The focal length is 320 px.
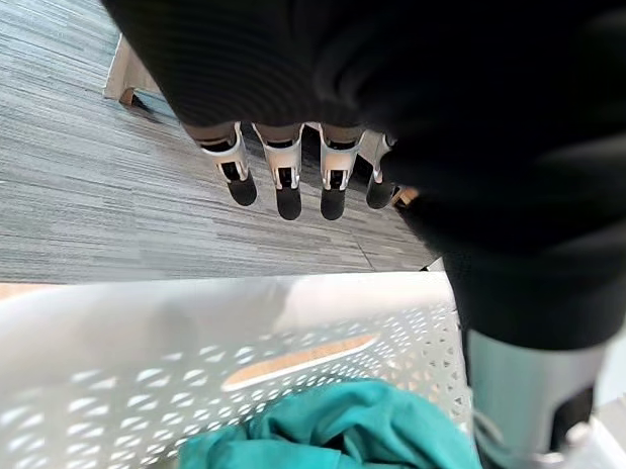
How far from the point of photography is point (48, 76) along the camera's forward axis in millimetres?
791

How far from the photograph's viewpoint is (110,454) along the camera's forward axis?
127mm

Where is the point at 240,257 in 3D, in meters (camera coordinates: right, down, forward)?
(-0.174, 0.055, 0.756)

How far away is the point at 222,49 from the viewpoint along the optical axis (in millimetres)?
62

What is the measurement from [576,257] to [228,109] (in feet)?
0.258

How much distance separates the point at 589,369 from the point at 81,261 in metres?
0.665

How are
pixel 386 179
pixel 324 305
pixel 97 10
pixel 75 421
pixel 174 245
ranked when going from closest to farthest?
pixel 386 179, pixel 75 421, pixel 324 305, pixel 174 245, pixel 97 10

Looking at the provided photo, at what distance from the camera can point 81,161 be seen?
2.255ft

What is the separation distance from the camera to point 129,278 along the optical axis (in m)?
0.575

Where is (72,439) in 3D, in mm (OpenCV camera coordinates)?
(-84, 72, 107)

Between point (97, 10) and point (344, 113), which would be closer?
point (344, 113)

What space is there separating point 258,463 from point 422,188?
16.4cm

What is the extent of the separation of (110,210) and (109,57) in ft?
2.015

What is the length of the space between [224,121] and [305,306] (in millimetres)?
88

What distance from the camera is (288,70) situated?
0.065m

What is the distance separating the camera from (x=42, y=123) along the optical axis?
2.275 feet

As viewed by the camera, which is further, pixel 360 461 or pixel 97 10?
pixel 97 10

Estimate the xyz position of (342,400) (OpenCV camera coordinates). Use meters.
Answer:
(0.017, 0.099, 0.184)

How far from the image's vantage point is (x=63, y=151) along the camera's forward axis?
67.8 cm

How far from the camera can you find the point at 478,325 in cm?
6.5

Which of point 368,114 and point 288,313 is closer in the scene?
point 368,114

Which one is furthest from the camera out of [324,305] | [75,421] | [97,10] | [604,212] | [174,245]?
[97,10]

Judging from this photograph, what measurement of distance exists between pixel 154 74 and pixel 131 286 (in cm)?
6.2
